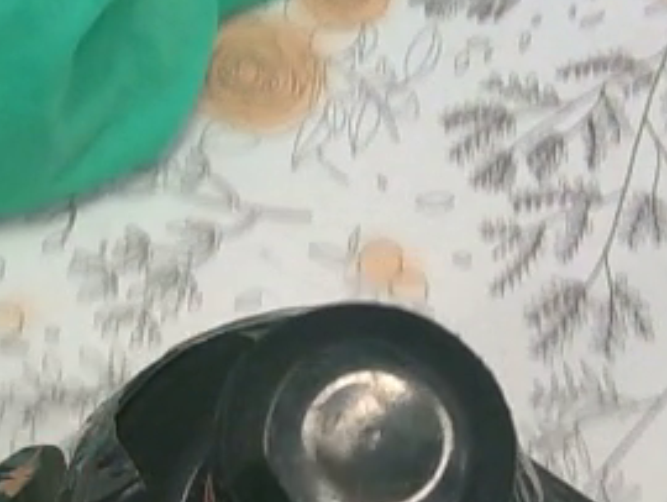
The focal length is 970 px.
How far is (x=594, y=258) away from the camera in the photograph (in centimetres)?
26.0

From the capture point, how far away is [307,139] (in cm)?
26.2

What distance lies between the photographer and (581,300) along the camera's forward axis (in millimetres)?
253

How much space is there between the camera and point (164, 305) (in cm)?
23.4

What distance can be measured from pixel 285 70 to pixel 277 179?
1.36 inches

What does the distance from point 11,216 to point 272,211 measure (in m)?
0.065

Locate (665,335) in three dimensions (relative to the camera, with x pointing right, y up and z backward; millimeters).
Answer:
(85, -22, -252)

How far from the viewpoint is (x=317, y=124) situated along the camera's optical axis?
0.869 ft

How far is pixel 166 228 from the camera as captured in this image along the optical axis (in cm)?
24.3

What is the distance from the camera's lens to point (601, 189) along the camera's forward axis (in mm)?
270

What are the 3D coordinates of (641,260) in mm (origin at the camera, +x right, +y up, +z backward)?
(81, -3, -261)

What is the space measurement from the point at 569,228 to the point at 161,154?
0.109 metres

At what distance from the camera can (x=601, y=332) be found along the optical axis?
0.250 m

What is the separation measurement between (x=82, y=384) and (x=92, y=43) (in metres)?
0.077

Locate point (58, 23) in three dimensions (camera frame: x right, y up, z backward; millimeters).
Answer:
(-57, 47, -205)

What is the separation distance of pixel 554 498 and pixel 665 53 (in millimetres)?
207

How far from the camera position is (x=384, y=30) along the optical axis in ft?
0.928
